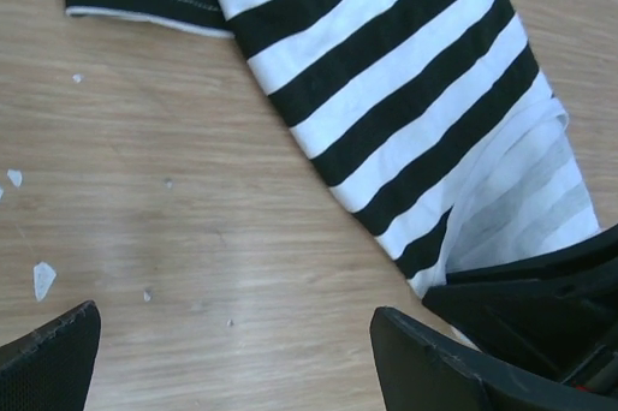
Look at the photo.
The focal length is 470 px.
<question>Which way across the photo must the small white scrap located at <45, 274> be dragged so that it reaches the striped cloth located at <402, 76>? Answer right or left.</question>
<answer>right</answer>
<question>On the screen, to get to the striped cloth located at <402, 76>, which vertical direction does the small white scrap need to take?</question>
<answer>up</answer>
